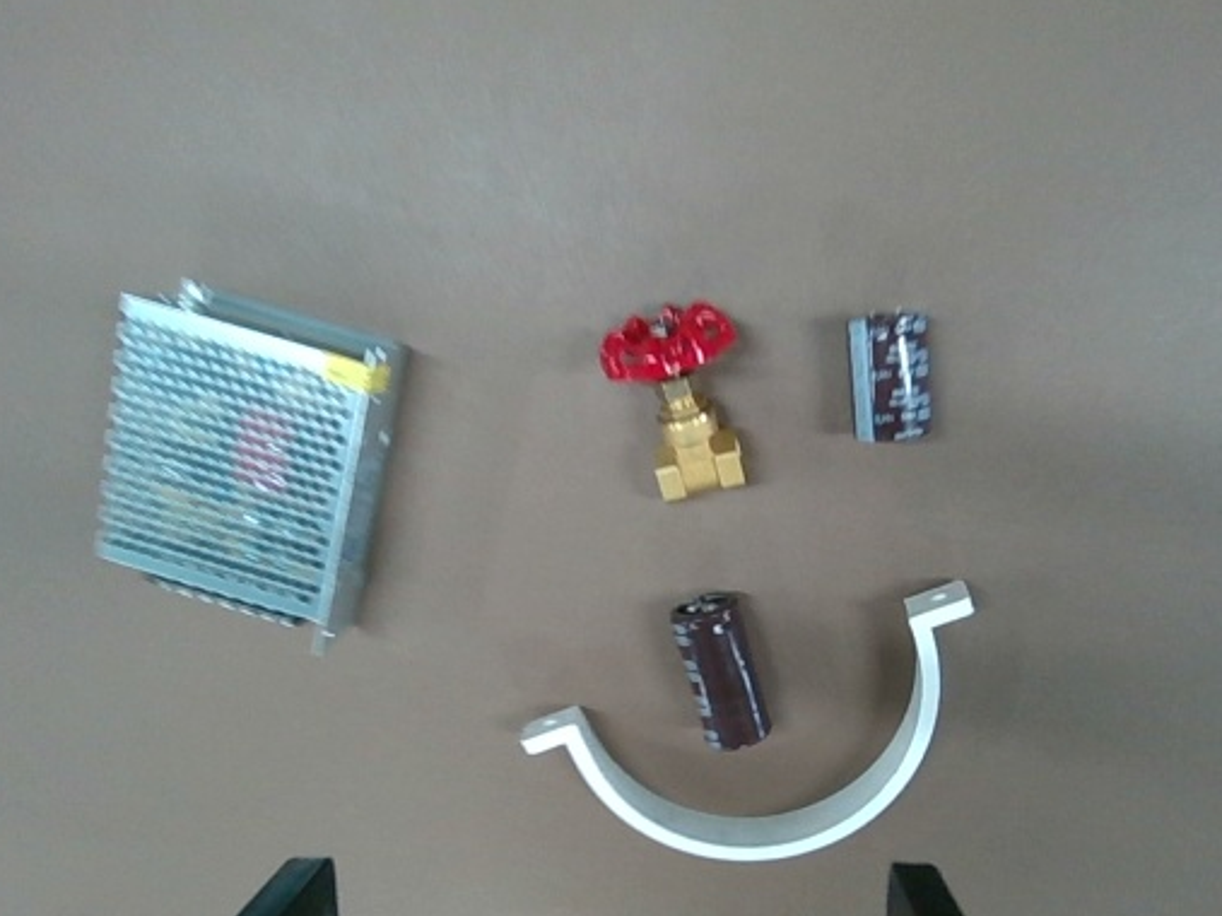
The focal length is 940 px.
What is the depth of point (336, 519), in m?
0.38
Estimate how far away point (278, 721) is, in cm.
44.2
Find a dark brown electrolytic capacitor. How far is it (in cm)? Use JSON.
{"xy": [707, 623], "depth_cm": 38.4}
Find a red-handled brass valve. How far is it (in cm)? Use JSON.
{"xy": [654, 350], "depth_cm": 34.0}
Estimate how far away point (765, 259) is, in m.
0.37
